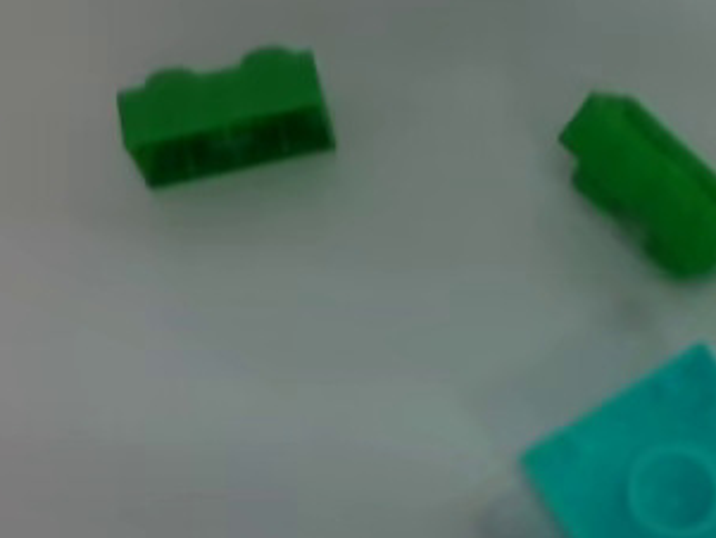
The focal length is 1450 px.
Q: Could you check if the point at <10, 436> is closer to the camera than 55 cm?
A: yep
Q: I'm wondering how far the point at <517, 94> is from the point at <657, 427>. I need it in cm.
A: 6.4
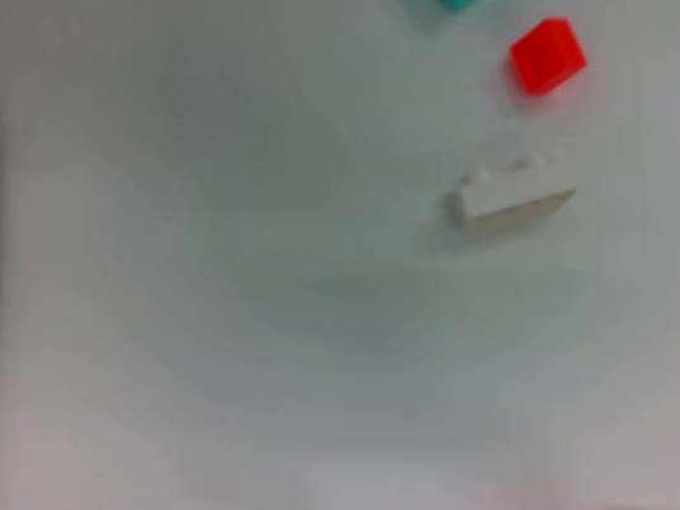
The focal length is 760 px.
Q: Could you check if the point at <201, 339> is closer to the camera than 50 cm?
A: yep
Q: I'm wondering how far the point at <505, 92> is from the point at <201, 339>. I need it in cm.
A: 11.6
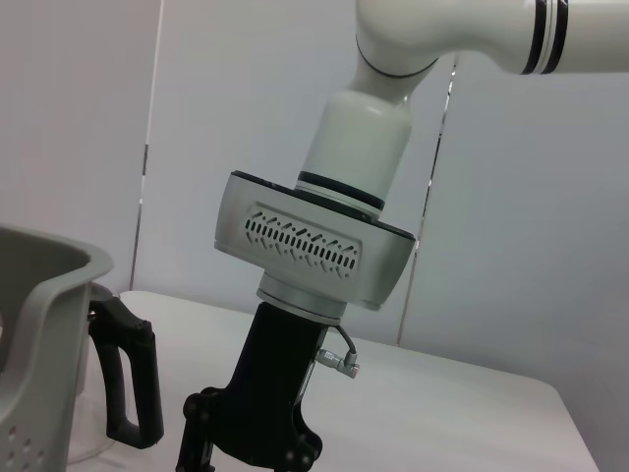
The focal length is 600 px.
Q: Could you check if the point at <99, 312> is closer to the camera than 20 cm?
A: nope
Q: I'm wondering how far the point at <36, 189> is from the point at <116, 84>. I need it in cm.
A: 18.4
